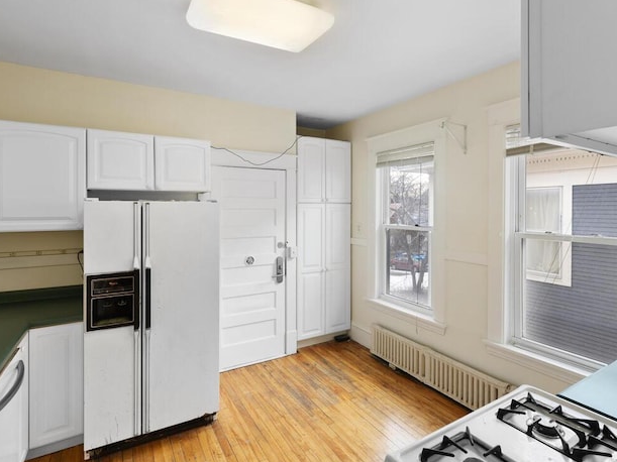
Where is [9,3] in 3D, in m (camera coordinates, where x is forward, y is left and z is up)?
(1.80, 1.52, 1.16)

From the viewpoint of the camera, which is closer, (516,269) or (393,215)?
(516,269)

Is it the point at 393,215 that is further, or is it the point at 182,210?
the point at 393,215

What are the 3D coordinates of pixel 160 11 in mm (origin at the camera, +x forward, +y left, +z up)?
(1863, 783, 1159)

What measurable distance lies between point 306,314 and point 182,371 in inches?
65.1

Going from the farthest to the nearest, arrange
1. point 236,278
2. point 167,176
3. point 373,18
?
1. point 236,278
2. point 167,176
3. point 373,18

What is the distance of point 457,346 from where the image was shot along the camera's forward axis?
2874 mm

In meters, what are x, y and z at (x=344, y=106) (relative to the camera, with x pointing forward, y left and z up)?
(3.49, -0.36, 1.24)

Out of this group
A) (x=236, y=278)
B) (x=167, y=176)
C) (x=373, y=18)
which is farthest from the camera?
(x=236, y=278)

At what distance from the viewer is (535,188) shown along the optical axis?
7.90 ft

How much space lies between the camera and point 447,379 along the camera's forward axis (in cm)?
284

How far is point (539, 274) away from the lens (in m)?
2.44

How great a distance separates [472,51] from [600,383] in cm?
198

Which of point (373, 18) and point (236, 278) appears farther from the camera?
point (236, 278)

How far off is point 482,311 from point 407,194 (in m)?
1.31

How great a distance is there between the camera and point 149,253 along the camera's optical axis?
91.4 inches

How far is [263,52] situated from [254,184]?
1356 millimetres

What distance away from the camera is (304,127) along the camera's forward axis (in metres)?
4.37

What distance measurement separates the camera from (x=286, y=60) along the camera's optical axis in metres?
2.43

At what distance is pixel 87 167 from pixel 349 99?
2236mm

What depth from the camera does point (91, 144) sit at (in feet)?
8.24

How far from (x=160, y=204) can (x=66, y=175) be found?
2.36 ft

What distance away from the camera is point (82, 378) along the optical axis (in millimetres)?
2255
